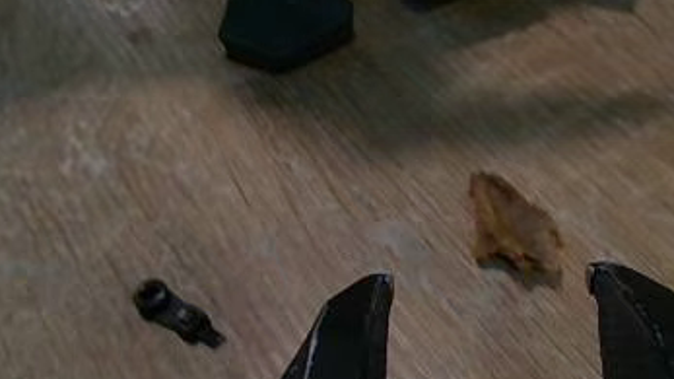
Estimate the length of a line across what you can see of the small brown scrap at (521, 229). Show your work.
True size: about 1.9 cm
Edges: (474, 229), (558, 229)
Size in pixels = 558 - 474 = 84 px
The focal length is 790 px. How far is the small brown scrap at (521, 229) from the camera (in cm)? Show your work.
Depth = focal length * true size / size in pixels = 790 * 1.9 / 84 = 17.9 cm
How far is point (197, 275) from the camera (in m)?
0.17
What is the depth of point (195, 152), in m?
0.20
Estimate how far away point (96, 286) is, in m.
0.17
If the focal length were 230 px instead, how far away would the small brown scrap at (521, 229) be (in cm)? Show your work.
Depth = focal length * true size / size in pixels = 230 * 1.9 / 84 = 5.2 cm
